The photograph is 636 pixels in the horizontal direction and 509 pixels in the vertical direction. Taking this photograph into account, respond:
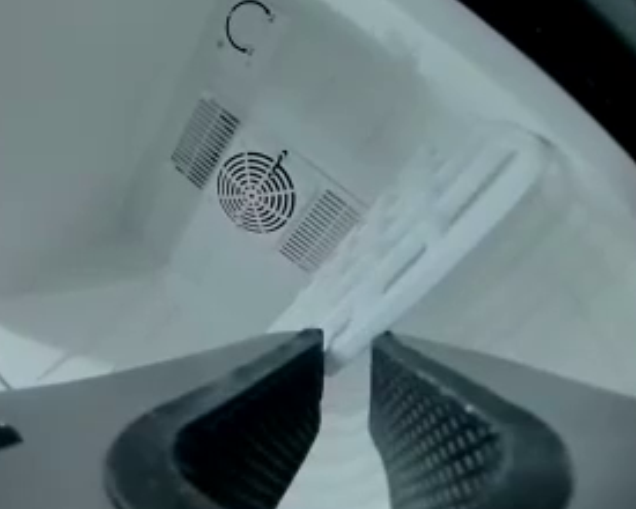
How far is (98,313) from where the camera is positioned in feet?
1.087

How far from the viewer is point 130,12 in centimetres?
18.7

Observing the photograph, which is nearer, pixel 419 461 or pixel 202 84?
pixel 419 461

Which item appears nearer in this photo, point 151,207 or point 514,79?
point 514,79

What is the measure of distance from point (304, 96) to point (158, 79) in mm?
134

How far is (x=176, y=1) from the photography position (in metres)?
0.210

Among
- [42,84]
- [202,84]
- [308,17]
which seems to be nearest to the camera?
[42,84]

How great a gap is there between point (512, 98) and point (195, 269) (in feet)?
1.233

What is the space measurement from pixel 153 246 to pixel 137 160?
105 mm

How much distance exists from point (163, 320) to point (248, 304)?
95 millimetres

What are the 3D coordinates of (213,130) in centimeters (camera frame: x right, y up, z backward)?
(-10.1, 11.4, -31.0)

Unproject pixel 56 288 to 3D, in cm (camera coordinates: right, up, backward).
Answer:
(-26.0, -4.5, -31.4)

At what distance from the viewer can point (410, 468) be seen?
10.2 centimetres

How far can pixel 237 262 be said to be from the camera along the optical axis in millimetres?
375

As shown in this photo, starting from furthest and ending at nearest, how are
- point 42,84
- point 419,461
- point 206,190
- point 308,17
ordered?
point 206,190 > point 308,17 > point 42,84 > point 419,461

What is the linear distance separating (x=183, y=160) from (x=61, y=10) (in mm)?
194

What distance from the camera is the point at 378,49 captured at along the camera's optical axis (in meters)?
0.244

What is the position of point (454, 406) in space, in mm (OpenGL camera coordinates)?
(30, -36, -77)

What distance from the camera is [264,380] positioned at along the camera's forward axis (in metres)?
0.088

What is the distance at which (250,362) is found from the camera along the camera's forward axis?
3.71 inches

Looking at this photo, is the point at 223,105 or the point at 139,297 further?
the point at 139,297

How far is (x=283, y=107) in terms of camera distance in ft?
0.932

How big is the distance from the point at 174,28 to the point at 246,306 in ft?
0.961
